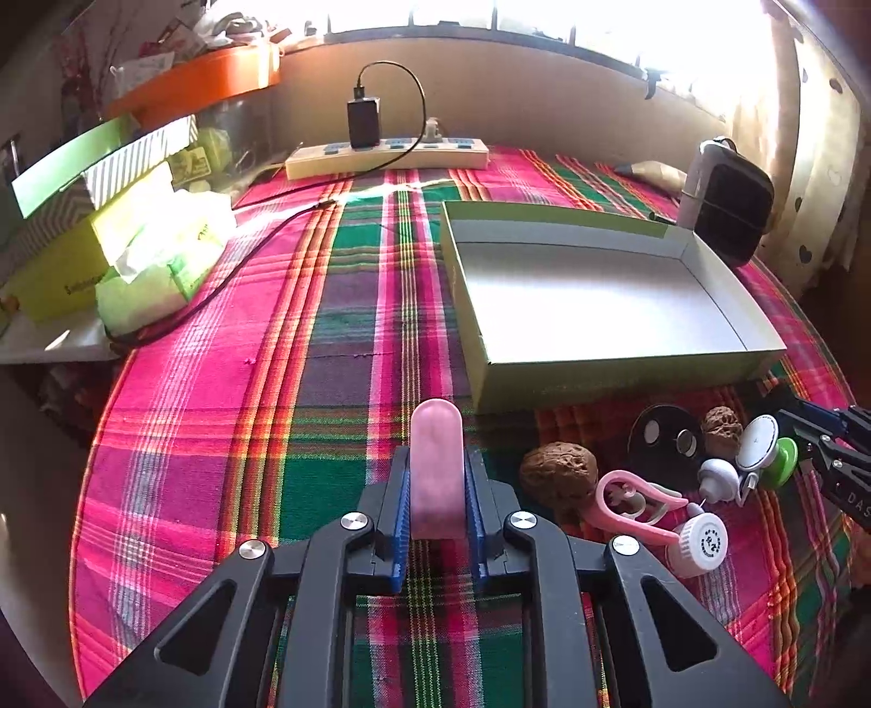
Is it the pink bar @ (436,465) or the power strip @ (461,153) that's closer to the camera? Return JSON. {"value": "pink bar"}
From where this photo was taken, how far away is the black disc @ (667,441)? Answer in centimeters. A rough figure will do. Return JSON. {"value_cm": 12}
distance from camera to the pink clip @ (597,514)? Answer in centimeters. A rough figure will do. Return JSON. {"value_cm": 11}
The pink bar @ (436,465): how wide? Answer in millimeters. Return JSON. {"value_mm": 17}
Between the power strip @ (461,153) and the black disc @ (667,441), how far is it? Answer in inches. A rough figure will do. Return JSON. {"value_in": 15}
